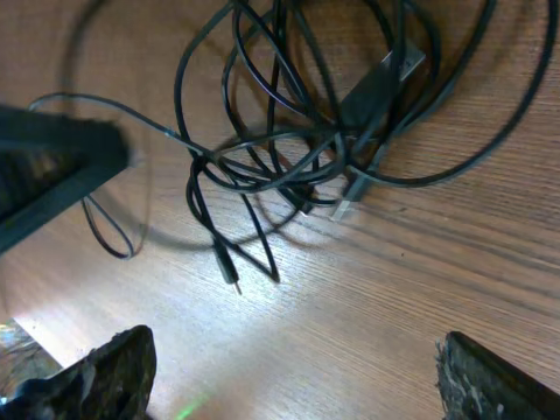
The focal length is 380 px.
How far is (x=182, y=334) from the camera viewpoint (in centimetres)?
35.6

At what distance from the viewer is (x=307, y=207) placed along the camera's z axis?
0.716 feet

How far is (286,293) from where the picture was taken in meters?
0.250

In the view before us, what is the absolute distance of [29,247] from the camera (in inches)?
23.11

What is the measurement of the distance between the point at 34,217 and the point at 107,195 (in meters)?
0.247

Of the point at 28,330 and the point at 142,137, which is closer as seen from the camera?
the point at 142,137

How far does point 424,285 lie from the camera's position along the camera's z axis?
0.184m

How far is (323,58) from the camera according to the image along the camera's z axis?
0.186 metres

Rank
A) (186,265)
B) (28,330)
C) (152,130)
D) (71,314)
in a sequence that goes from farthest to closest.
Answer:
(28,330), (71,314), (186,265), (152,130)

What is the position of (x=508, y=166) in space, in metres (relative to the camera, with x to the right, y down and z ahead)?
(0.091, -0.017, 0.146)

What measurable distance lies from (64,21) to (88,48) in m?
0.040

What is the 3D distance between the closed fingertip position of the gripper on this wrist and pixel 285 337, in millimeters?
177

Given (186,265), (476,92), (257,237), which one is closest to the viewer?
(476,92)

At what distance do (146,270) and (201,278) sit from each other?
0.085m

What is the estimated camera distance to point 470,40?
0.142 meters

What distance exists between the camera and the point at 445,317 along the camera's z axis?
181 millimetres

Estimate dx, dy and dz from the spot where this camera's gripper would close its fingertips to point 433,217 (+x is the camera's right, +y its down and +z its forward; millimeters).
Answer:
(66, -31, 77)

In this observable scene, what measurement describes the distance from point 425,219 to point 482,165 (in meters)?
0.036

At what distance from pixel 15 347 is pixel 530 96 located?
2.651m

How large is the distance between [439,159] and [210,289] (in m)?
0.208

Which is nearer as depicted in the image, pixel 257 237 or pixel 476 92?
pixel 476 92

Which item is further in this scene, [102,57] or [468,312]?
[102,57]

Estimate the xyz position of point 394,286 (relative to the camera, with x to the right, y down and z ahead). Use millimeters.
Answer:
(60, 40, 195)

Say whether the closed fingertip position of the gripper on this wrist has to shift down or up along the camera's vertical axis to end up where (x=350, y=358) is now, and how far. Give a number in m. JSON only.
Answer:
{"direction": "down", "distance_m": 0.056}

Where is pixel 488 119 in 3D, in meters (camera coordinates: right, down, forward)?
(0.083, -0.036, 0.146)

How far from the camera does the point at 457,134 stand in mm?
155

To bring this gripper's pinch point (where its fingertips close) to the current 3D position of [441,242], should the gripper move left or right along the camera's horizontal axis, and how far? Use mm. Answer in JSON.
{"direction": "right", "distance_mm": 70}
